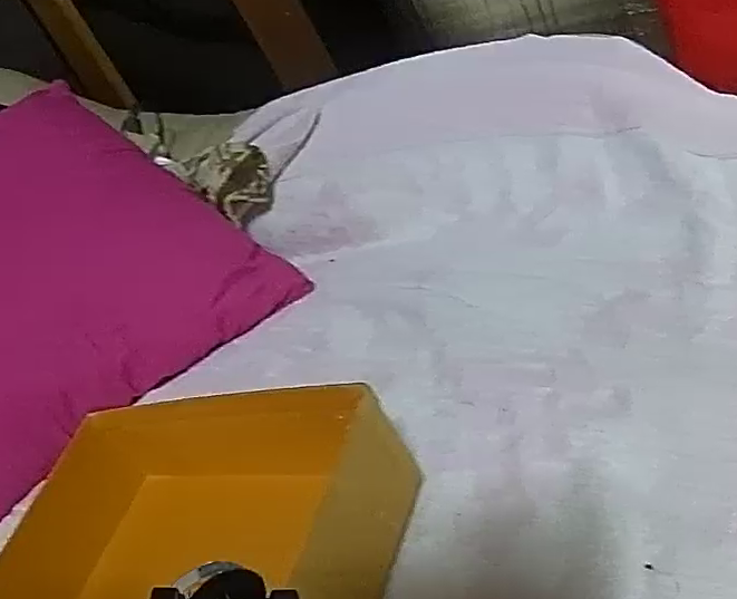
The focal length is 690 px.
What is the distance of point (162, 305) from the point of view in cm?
52.2

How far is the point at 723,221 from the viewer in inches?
15.68

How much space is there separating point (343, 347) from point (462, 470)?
15.8 cm

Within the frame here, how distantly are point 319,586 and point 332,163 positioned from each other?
478 mm

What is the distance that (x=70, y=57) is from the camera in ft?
3.333

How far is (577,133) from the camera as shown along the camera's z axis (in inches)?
20.97

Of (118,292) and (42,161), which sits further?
(42,161)

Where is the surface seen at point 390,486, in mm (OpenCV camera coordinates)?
(11, 79, 287)

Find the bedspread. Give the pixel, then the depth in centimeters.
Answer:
(704,424), 27.9 centimeters

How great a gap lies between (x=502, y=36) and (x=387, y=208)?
54.0 cm

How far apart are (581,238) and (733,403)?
0.194 m

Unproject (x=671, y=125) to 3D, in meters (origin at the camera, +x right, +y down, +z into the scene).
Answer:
(0.244, -0.144, 0.497)

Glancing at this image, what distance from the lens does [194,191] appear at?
24.40 inches

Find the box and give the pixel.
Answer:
[235, 435]

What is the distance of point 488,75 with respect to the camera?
0.634 m

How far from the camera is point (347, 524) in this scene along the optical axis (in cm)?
25.3

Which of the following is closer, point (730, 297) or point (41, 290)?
point (730, 297)

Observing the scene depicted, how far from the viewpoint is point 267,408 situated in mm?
319

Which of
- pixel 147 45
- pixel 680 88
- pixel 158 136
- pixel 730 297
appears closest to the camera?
pixel 730 297
